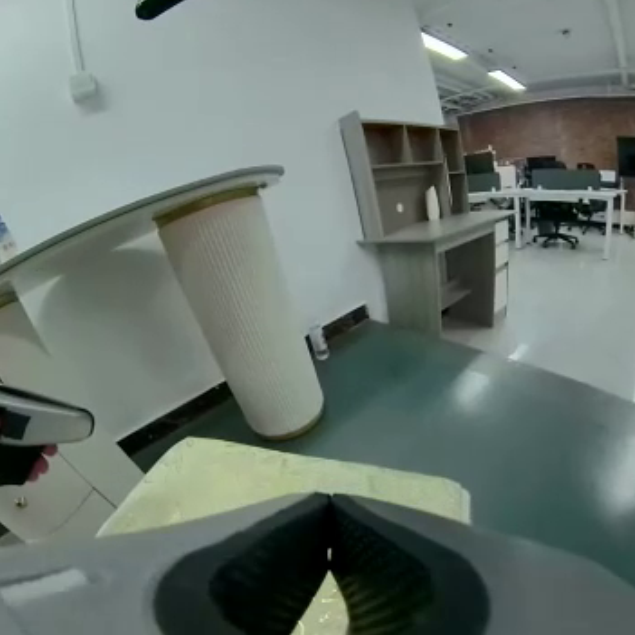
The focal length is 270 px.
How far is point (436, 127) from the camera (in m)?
1.232
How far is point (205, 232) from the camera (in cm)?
53.7
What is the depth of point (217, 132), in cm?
80.2
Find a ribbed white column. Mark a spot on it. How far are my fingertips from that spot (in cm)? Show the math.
Where the fingertips would meet: pixel (315, 487), depth ≈ 10.7 cm
Ribbed white column: pixel (223, 255), depth ≈ 57.5 cm
Ahead = object depth - fingertip depth = 57.5 - 10.7 = 46.8 cm
Right of the fingertips ≈ -24.0 cm
Down from the fingertips ≈ -28.8 cm
Straight-line distance = sqrt(ahead^2 + right^2 + down^2) = sqrt(46.8^2 + (-24.0)^2 + (-28.8)^2) = 60.0 cm
